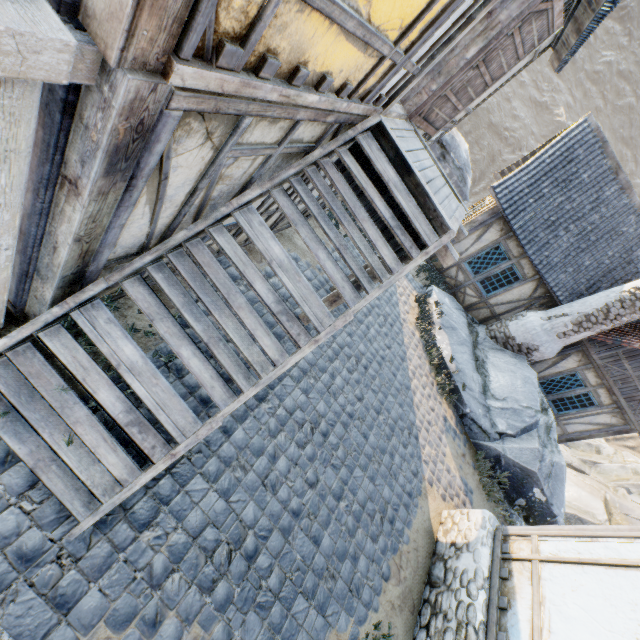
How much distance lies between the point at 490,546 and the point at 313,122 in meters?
7.03

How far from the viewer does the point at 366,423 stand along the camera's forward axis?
6168 millimetres

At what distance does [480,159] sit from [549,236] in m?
35.6

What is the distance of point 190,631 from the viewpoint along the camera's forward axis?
3.13 metres

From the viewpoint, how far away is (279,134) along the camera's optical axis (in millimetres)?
2922

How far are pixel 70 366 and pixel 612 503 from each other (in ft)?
134

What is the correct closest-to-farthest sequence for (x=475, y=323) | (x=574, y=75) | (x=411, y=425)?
(x=411, y=425), (x=475, y=323), (x=574, y=75)

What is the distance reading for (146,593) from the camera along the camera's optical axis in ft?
9.93

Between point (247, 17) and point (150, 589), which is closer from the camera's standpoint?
point (247, 17)

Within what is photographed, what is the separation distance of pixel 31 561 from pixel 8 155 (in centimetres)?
309

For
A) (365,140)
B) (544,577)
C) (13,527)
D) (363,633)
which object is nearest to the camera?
(13,527)

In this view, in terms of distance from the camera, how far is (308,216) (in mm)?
7418

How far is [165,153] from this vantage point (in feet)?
6.81

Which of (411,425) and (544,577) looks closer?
(544,577)

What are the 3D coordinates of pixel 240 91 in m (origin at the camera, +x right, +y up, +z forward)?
(-0.50, 1.44, 2.01)

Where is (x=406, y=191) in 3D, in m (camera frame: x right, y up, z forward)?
(1.09, 1.63, 4.05)

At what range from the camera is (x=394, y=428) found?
671 cm

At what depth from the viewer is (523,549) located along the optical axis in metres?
5.30

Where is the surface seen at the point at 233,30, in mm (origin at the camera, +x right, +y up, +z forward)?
(-446, 1491, 1648)

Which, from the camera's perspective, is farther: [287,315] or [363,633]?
[363,633]

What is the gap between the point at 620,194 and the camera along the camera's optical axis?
34.1 ft

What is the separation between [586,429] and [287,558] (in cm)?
1281

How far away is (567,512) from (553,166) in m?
30.3
